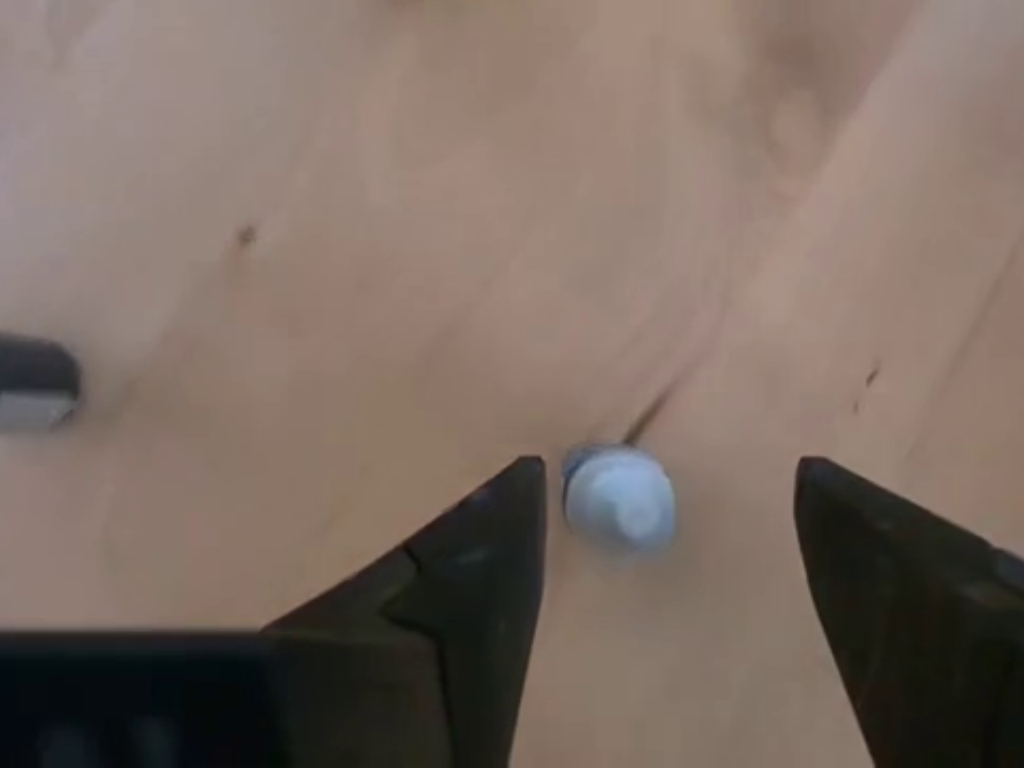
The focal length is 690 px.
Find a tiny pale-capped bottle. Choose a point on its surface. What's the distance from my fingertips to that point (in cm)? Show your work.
Where the fingertips would meet: at (664, 501), depth ~ 10.9 cm
Tiny pale-capped bottle: at (617, 496), depth ~ 11.8 cm
Ahead = object depth - fingertip depth = 11.8 - 10.9 = 0.9 cm
Right of the fingertips ~ -0.7 cm
Down from the fingertips ~ 0.1 cm
Total distance = sqrt(ahead**2 + right**2 + down**2) = sqrt(0.9**2 + (-0.7)**2 + 0.1**2) = 1.1 cm
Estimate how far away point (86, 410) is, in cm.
13.1
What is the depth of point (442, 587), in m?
0.065
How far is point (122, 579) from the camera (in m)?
0.129
